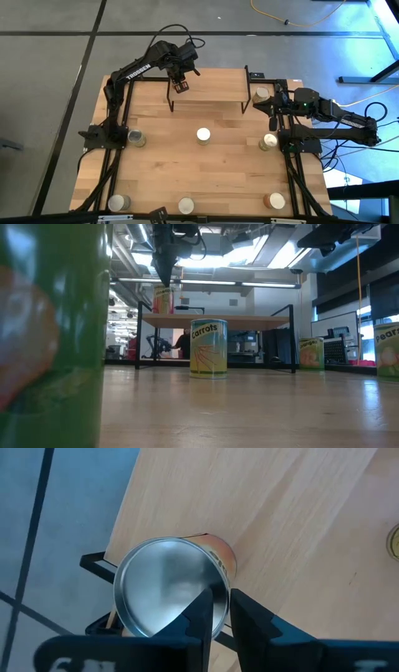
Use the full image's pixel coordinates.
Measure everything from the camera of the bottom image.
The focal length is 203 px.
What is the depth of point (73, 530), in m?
1.436
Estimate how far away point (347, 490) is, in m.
0.167
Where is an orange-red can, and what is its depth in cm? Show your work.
Position in the image: (166, 588)
Endpoints: (113, 583), (229, 587)
Size in the image = √((229 − 113)² + (587 − 583)²) = 116 px
True size ≈ 7.0 cm
Distance = focal length × true size ÷ size in the image = 203 × 7.0 ÷ 116 = 12.2 cm
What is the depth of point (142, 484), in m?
0.206
